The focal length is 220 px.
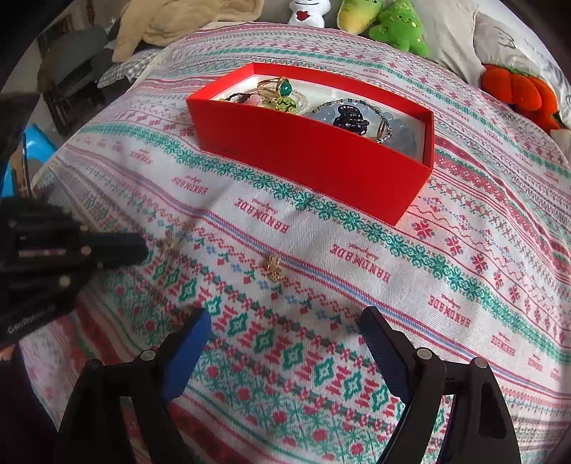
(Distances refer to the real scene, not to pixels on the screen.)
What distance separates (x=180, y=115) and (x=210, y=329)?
220mm

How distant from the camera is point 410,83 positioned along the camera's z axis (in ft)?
0.72

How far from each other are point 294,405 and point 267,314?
0.167 feet

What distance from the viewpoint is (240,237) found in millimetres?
135

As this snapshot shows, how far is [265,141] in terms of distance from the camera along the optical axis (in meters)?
0.13

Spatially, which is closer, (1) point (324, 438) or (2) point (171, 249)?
(1) point (324, 438)

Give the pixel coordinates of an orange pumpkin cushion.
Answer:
(521, 96)

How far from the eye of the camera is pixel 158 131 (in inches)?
6.76

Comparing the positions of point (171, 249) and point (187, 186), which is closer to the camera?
point (171, 249)

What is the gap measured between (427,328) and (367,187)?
92 millimetres

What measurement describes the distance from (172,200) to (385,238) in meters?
0.15

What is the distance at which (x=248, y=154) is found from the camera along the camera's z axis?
15.1cm

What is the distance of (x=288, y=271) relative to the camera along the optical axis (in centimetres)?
12.6

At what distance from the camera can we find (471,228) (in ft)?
0.43

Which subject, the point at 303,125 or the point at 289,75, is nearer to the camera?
the point at 303,125

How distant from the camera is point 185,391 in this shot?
9.0cm

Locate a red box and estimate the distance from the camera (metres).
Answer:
[314,161], 0.127 metres

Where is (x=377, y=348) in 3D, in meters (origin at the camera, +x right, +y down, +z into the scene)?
(0.041, 0.044, 0.087)

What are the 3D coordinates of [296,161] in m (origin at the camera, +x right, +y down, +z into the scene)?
(0.007, -0.058, 0.134)
